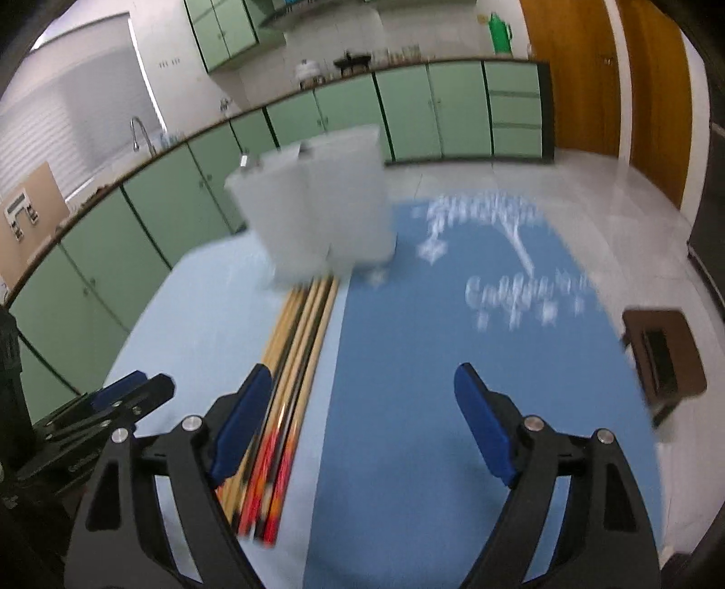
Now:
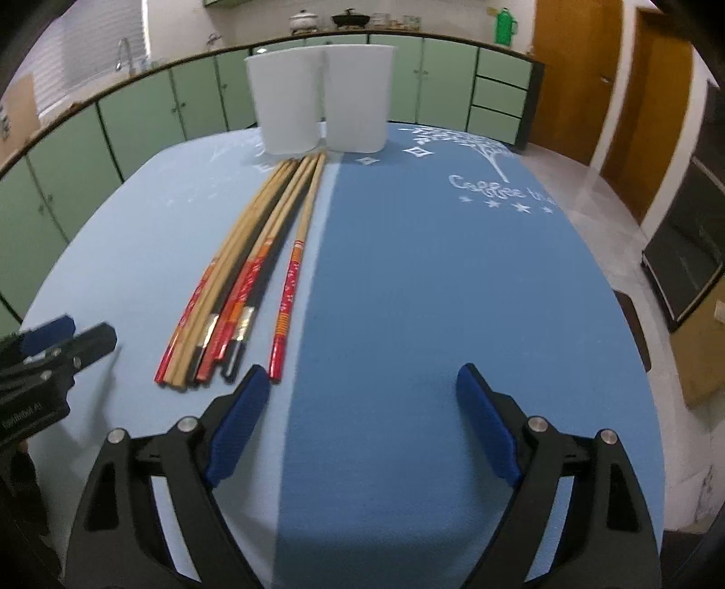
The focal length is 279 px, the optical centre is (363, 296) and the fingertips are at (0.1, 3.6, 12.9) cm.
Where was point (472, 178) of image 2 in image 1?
[492, 276]
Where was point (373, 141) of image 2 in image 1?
[380, 247]
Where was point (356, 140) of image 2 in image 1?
[363, 249]
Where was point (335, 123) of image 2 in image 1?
[336, 238]
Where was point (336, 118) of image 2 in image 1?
[336, 232]
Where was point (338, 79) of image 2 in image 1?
[325, 194]
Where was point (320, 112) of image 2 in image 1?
[317, 230]
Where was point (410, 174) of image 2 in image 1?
[423, 291]
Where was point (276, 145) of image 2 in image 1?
[284, 266]
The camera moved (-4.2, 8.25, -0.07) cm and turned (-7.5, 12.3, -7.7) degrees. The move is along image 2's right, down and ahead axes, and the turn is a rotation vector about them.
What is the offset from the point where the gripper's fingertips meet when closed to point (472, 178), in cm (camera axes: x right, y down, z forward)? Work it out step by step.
In image 1: (492, 276)
Lens distortion: too large to triangulate
Depth by eye: about 24.2 cm
Right of the camera: about 10.7 cm
Down from the camera: about -11.7 cm
From the fingertips = (right, down, depth) - fingertips = (10.7, -11.7, 24.2) - (0.1, 3.6, 12.9) = (10.6, -15.3, 11.3) cm
Between the fingers? no
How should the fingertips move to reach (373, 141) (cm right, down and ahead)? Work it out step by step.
In image 1: (380, 247)
Lens distortion: too large to triangulate
Depth by eye: about 26.3 cm
Right of the camera: about 1.0 cm
Down from the camera: about -16.4 cm
From the fingertips = (right, down, depth) - fingertips = (1.0, -16.4, 26.3) - (0.1, 3.6, 12.9) = (0.9, -20.0, 13.4) cm
Between the fingers? no
